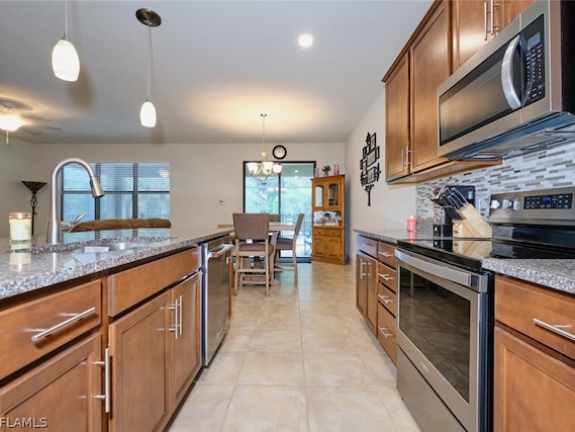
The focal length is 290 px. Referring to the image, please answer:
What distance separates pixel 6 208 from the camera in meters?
6.39

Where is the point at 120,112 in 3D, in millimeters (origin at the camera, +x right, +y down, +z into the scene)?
(-2699, -1678, 4792)

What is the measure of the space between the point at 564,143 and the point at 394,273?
101 cm

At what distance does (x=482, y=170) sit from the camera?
1798 mm

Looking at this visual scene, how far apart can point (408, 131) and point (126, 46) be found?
2774 mm

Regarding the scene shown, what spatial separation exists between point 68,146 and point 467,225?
27.1 feet

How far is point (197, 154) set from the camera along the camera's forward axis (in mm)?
6723

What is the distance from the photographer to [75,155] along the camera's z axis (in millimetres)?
6933

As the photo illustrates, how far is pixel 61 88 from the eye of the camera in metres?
3.92

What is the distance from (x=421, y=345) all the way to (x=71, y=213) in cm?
803

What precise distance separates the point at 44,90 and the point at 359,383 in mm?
5079

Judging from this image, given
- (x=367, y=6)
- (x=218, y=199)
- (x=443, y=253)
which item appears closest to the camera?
(x=443, y=253)

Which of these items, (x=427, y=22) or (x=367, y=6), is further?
(x=367, y=6)

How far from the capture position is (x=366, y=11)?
227 cm

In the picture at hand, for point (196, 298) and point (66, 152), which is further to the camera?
point (66, 152)

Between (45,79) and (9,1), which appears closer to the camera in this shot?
(9,1)

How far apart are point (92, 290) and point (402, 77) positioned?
249 cm

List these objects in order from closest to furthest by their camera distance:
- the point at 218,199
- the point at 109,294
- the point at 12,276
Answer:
the point at 12,276 → the point at 109,294 → the point at 218,199

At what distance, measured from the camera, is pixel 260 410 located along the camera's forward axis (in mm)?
1497

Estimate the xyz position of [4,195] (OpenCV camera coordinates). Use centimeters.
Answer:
(-593, -43, 629)

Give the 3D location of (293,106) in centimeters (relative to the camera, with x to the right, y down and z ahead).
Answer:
(10, -166, 435)

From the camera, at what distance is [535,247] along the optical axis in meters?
1.15

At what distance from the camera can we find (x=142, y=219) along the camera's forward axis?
6374 mm
